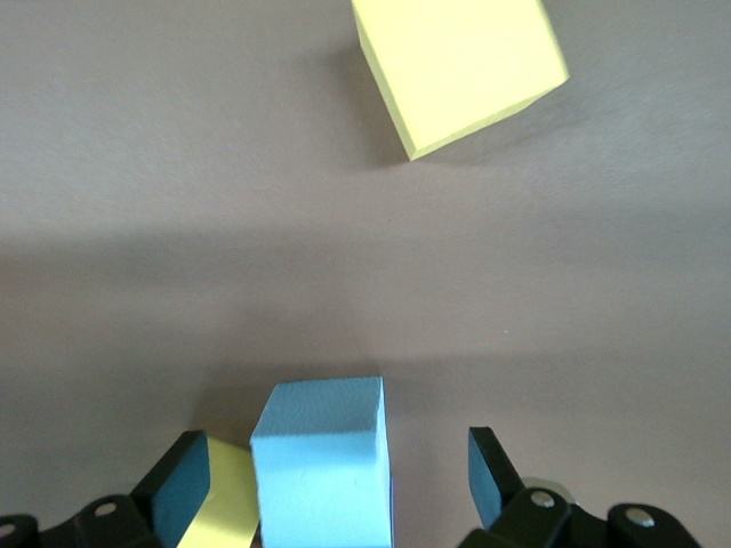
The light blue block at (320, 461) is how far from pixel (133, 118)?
7.8 inches
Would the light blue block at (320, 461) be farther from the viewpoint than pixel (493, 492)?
yes
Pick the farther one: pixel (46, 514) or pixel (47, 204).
pixel (46, 514)
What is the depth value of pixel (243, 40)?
8.7 inches
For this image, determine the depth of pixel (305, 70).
8.7 inches
